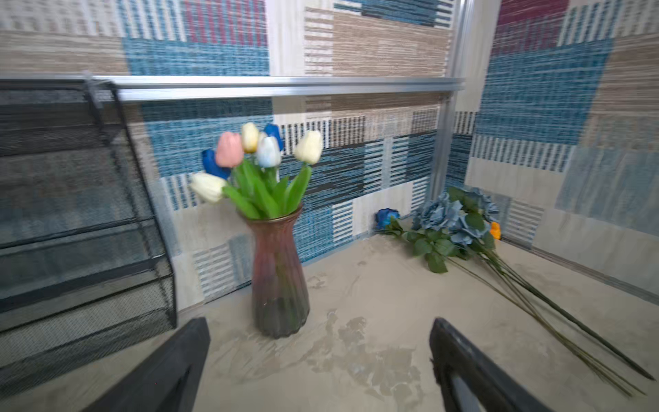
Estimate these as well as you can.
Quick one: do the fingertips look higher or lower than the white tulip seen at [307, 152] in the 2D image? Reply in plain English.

The fingertips are lower in the 2D image.

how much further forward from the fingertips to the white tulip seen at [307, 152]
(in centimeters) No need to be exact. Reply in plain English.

The gripper's remaining advance to be level with the white tulip seen at [307, 152] is 24 cm.

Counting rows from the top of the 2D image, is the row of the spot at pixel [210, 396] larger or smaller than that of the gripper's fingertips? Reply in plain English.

The row number is larger for the spot at pixel [210, 396].

